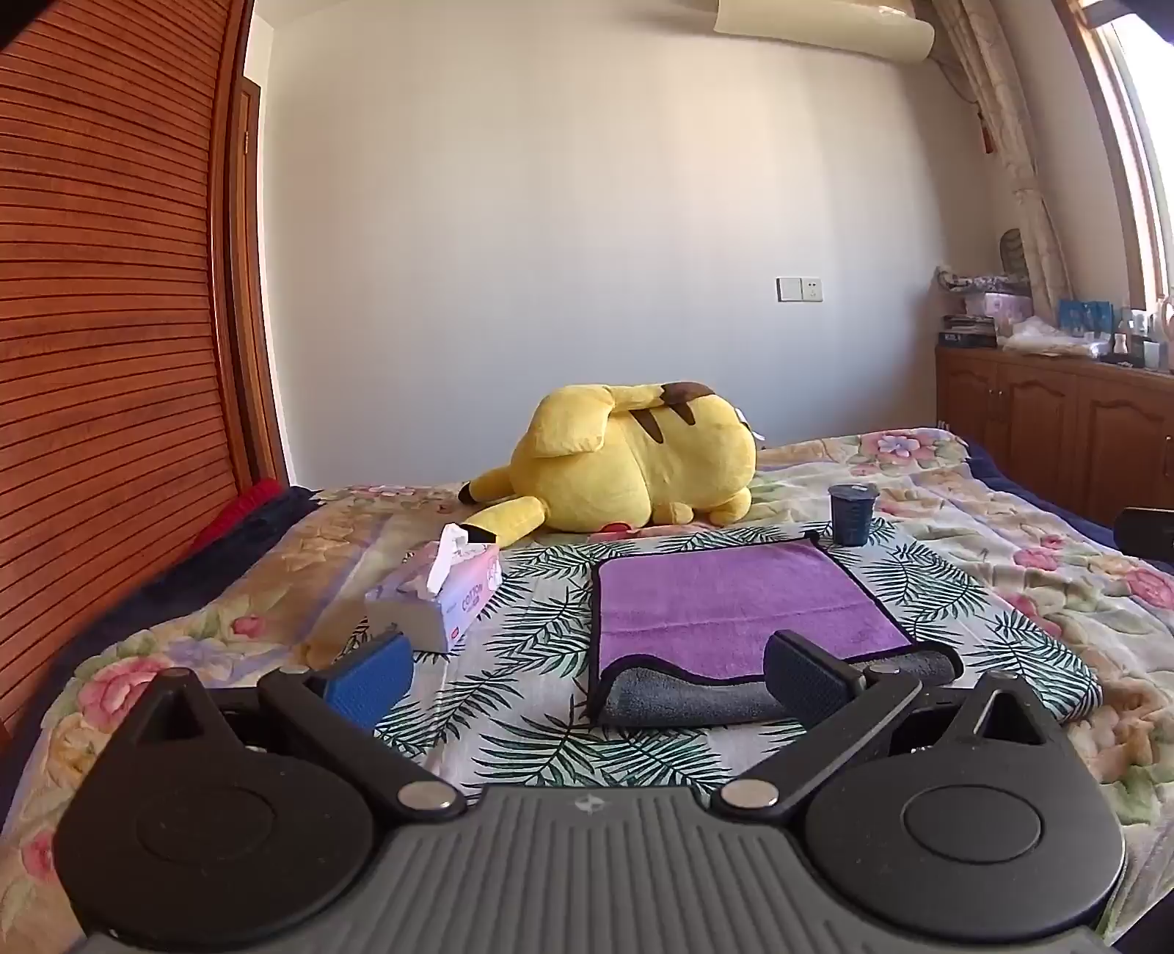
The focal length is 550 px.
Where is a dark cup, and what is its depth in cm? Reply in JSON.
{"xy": [852, 514], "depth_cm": 62.4}
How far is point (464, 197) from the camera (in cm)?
157.8
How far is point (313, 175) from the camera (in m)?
1.519
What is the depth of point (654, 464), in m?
0.815
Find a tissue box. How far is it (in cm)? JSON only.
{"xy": [448, 592], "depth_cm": 48.3}
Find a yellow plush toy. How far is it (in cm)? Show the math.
Location: (632, 459)
Opposite edges: (510, 460), (756, 454)
Size in pixels = √((756 − 510)² + (460 − 454)²) = 246 px
True size ≈ 37.9 cm
Distance = focal length × true size ÷ size in pixels = 550 × 37.9 ÷ 246 = 84.7 cm
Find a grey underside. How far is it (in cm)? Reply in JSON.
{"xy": [683, 694], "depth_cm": 37.0}
